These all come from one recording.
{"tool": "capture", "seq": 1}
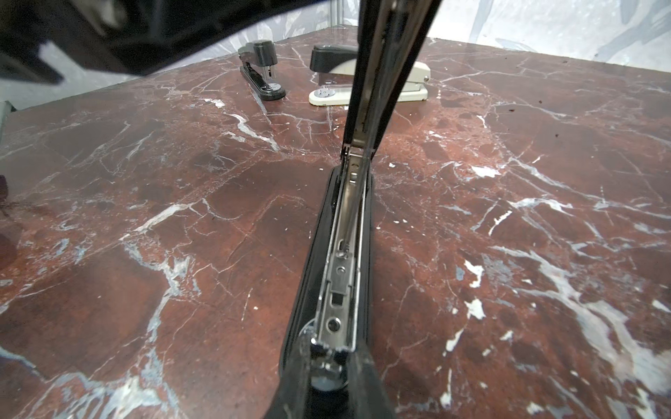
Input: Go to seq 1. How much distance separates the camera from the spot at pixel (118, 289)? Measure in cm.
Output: 14.8 cm
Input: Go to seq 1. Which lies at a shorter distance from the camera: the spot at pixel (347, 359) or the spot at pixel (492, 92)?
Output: the spot at pixel (347, 359)
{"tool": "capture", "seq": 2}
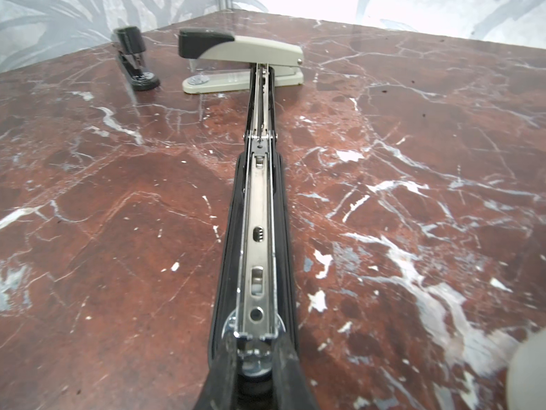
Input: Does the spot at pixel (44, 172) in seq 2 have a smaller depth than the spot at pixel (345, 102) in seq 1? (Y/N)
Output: Y
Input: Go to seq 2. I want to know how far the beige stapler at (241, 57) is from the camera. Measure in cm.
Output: 27.5 cm
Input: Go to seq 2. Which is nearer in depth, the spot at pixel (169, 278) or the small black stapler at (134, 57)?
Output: the spot at pixel (169, 278)
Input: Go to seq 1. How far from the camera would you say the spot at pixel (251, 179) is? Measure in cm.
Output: 21.5 cm
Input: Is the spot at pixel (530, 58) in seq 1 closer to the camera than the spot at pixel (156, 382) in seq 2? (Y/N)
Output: N
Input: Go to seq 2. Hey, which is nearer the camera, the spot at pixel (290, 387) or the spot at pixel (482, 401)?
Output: the spot at pixel (290, 387)
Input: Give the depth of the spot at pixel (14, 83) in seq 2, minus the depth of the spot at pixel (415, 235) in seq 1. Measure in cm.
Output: 16.5 cm
